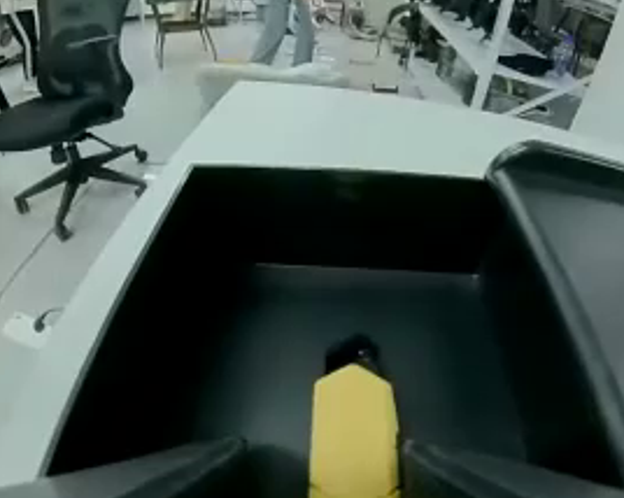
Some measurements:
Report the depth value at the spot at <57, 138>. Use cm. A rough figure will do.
around 108 cm
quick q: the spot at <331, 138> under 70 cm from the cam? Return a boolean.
true
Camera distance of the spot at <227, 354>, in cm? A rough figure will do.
around 14 cm
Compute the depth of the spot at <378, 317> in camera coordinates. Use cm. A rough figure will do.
around 16 cm
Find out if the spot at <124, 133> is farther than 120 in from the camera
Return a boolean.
false
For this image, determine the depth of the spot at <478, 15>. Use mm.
around 1213 mm
